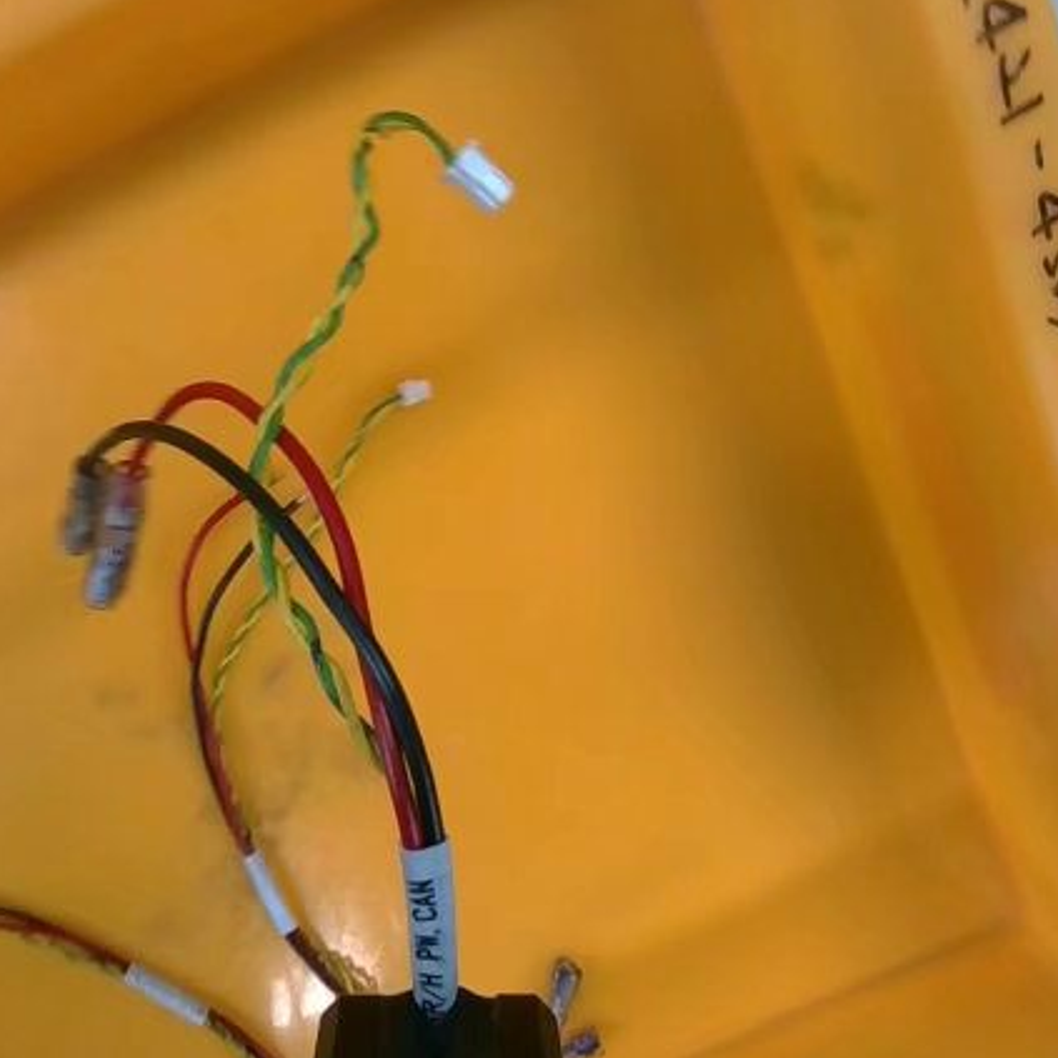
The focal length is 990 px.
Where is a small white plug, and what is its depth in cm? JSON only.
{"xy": [471, 171], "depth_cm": 19.1}
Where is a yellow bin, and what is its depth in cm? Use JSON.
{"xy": [721, 576], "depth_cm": 22.4}
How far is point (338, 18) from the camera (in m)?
0.180
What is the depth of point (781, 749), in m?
0.240
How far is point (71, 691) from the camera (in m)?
0.220
